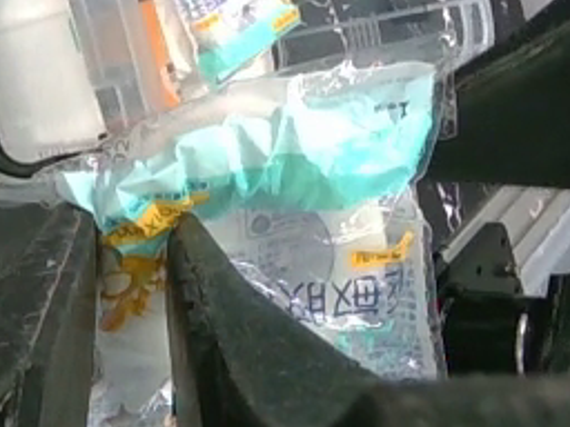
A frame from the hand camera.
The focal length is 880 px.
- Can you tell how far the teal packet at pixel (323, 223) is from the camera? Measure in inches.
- 5.9 in.
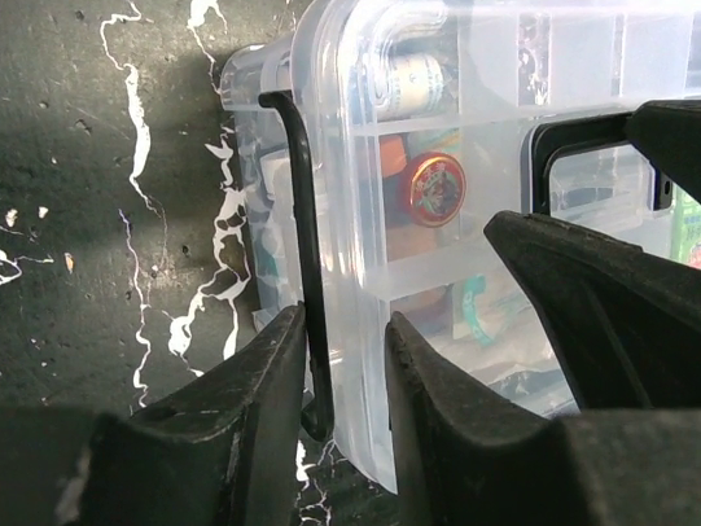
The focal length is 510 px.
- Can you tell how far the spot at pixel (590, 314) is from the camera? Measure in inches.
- 5.2 in.
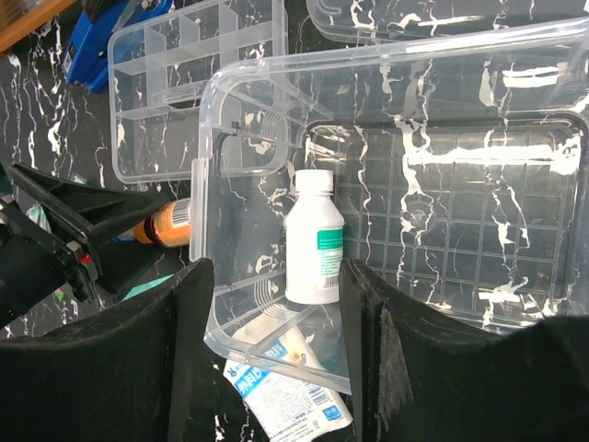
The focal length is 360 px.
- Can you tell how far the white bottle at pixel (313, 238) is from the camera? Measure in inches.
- 10.4 in.
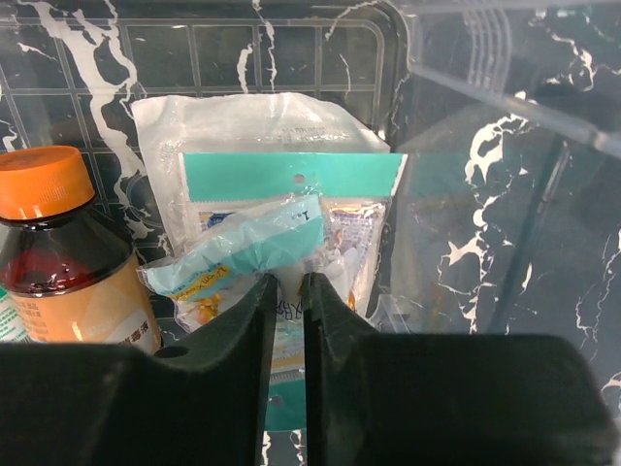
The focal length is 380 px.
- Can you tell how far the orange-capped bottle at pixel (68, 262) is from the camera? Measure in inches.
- 4.9 in.
